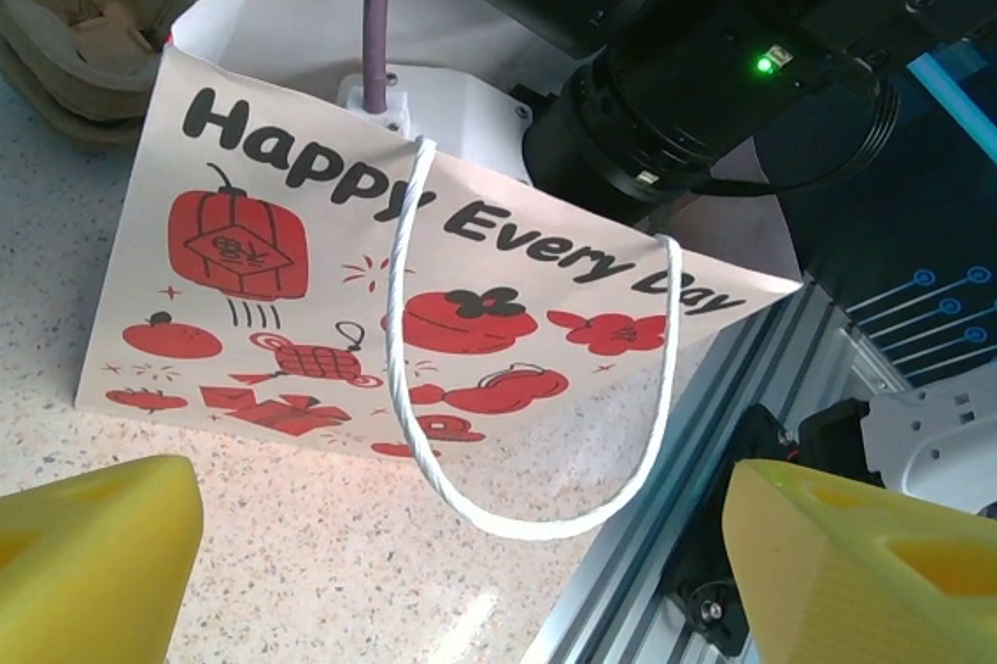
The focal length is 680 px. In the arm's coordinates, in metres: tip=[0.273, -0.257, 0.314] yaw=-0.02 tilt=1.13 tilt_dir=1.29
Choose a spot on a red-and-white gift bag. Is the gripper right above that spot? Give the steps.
Red-and-white gift bag: pixel (239, 323)
Where the gripper would land: (148, 629)
Error right in the picture ≈ -0.009 m, ignoring height (the point only appears right of the landing spot because of the viewpoint)
Error up in the picture ≈ 0.095 m
Picture right, in the arm's axes = (cos(yaw), sin(yaw)) = (cos(-0.02), sin(-0.02)) = (1.000, -0.020)
Picture up, in the arm's axes = (-sin(yaw), cos(yaw)) = (0.020, 1.000)
Move = error right × picture right + error up × picture up = -0.009 × (1.000, -0.020) + 0.095 × (0.020, 1.000) = (-0.007, 0.095) m
New position = tip + move = (0.273, -0.257) + (-0.007, 0.095) = (0.266, -0.162) m
Distance to move = √((-0.007)² + 0.095²) = 0.095 m
Lined up (within 0.02 m)? 0.095 ≥ 0.02, so no
